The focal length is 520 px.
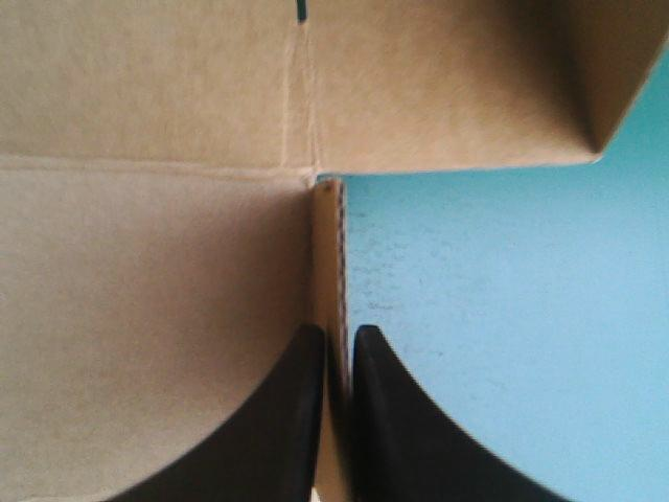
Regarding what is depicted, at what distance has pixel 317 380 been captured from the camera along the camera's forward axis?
0.095m

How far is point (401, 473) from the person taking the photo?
6.5 centimetres

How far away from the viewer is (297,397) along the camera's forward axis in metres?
0.086

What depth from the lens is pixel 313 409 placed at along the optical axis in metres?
0.086

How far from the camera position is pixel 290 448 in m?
0.072

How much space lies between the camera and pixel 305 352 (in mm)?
102

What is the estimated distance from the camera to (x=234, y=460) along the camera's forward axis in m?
0.068

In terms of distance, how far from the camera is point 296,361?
99 mm

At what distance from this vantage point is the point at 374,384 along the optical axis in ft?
0.301
